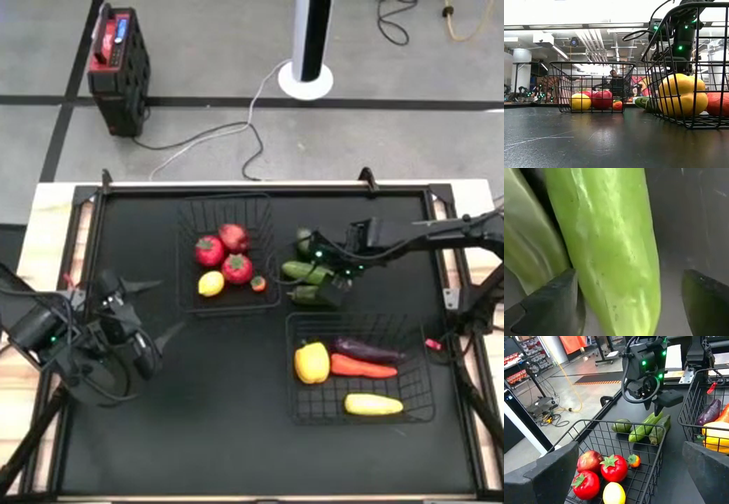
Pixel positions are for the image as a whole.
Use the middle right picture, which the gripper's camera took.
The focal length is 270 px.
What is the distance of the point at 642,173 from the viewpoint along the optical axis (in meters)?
0.136

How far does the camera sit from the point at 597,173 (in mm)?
118

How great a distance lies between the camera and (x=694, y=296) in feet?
0.314

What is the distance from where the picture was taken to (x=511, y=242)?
0.128m

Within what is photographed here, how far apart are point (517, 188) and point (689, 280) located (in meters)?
0.087

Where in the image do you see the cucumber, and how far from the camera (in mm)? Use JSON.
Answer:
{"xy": [595, 215], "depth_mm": 123}

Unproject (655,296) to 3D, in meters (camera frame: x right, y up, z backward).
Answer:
(0.020, -0.023, -0.142)

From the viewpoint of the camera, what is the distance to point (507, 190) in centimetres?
12.1

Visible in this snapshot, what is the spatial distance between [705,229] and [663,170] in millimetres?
47

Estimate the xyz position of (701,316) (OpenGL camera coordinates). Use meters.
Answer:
(0.028, -0.021, -0.091)

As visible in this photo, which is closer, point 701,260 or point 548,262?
point 548,262

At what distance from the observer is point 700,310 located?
0.092 meters

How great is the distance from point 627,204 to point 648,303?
0.169ft

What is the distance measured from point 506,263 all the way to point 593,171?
0.063 m

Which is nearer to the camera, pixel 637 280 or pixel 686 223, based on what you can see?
pixel 637 280

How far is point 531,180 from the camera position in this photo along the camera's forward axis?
0.152 meters

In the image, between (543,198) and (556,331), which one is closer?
(556,331)

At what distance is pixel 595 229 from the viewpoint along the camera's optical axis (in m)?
0.125
